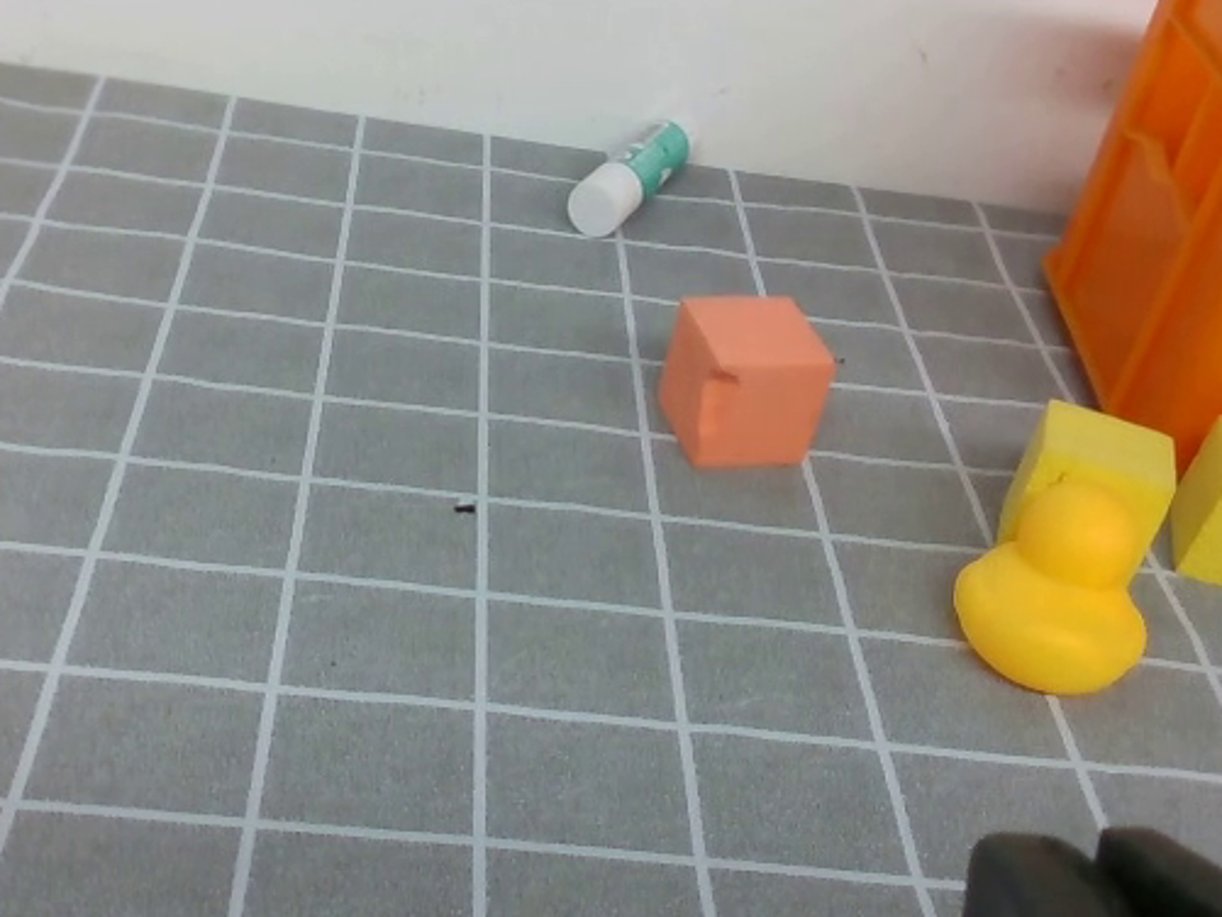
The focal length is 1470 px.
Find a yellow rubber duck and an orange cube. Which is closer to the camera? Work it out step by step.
Yellow rubber duck: pixel (1045, 610), depth: about 38.0 cm
Orange cube: pixel (747, 367), depth: about 42.2 cm
Comparison: 38.0 < 42.2
Answer: yellow rubber duck
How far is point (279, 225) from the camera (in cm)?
51.9
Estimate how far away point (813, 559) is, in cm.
41.9
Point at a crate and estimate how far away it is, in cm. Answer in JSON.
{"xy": [1171, 269], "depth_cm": 44.8}
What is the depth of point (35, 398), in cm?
42.7
